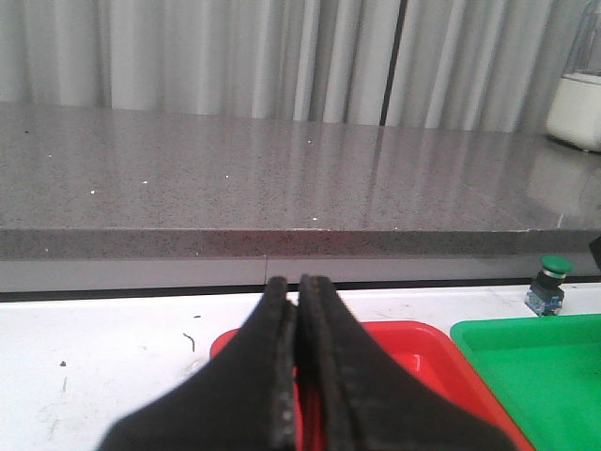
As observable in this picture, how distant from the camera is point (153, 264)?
0.578 m

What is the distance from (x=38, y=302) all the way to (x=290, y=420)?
1.928ft

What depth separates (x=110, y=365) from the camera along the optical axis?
47.2cm

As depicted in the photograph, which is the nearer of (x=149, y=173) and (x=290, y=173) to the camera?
(x=149, y=173)

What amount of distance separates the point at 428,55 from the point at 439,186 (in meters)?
0.555

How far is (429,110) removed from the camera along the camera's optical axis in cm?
128.0

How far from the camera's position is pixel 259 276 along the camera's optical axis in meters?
0.618

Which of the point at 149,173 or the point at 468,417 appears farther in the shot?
the point at 149,173

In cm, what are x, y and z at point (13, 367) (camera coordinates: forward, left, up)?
(45.7, 28.3, -16.1)

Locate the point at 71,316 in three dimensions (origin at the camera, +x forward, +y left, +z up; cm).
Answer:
(53.9, 26.6, -12.9)

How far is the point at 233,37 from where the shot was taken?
1.112 metres

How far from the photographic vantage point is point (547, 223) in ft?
2.293

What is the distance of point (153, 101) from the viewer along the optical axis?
1.119 m

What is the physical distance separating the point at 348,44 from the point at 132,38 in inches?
20.18

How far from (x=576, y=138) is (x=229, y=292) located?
1009 millimetres

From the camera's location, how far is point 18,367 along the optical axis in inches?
18.05

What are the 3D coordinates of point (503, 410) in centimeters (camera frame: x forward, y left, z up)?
(42.2, -18.4, -18.7)

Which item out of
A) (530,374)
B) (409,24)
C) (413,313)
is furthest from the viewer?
(409,24)

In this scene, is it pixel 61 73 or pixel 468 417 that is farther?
pixel 61 73

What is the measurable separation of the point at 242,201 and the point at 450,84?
0.859 meters

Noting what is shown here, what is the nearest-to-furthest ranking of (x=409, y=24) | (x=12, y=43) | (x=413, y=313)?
(x=413, y=313) < (x=12, y=43) < (x=409, y=24)

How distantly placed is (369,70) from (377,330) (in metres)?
0.842

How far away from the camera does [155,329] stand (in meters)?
0.532
